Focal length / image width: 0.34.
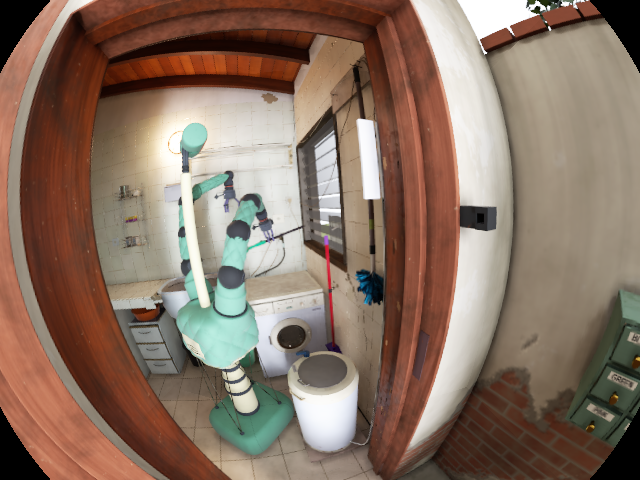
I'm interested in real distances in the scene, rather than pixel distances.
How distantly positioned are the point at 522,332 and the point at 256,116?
2320 mm

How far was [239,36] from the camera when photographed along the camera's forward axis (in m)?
1.032

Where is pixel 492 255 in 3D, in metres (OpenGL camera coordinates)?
(0.426, -0.038, -0.418)

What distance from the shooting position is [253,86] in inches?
65.16

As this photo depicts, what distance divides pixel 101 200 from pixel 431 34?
265.4cm

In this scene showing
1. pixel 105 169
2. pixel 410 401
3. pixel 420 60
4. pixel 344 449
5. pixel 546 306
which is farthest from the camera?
pixel 105 169

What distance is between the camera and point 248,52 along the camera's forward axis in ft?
3.686

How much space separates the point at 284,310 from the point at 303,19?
162.8 cm

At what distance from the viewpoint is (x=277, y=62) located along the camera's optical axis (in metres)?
1.427

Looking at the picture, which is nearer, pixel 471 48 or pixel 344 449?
pixel 471 48

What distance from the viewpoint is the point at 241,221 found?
0.850 metres

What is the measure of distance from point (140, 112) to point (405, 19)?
93.08 inches

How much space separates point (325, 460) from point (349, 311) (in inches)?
39.15

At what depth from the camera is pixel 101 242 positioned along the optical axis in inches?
55.44

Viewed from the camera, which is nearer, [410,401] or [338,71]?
[410,401]

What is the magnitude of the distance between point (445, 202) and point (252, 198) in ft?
2.682

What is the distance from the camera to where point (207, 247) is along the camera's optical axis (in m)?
1.811

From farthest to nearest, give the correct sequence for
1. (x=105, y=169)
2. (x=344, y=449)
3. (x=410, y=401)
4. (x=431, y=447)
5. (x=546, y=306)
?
(x=105, y=169)
(x=344, y=449)
(x=431, y=447)
(x=410, y=401)
(x=546, y=306)

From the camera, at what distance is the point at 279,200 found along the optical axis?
77.34 inches

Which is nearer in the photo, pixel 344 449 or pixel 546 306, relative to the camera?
pixel 546 306

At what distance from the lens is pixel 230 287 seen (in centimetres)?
82.9

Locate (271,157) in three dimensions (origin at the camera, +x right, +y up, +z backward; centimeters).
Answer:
(-44.8, 76.3, -187.9)

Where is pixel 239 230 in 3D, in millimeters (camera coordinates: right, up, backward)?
(-320, 38, -825)
